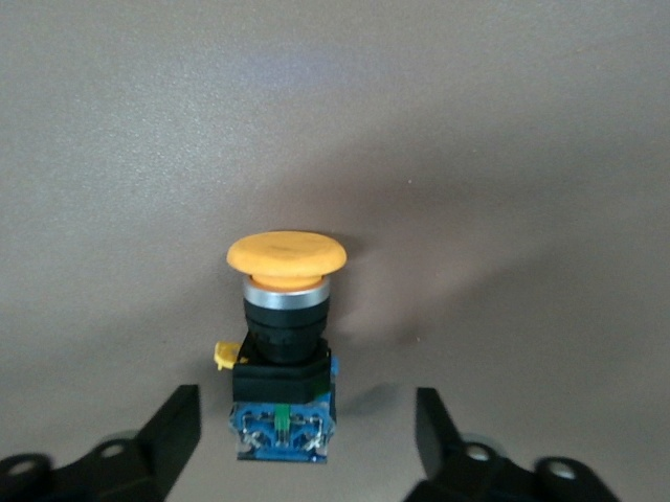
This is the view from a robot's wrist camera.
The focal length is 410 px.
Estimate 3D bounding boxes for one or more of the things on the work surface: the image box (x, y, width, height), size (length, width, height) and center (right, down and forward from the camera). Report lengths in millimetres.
yellow push button switch: [227, 231, 120, 61], [38, 16, 27], [-16, 3, 138] mm

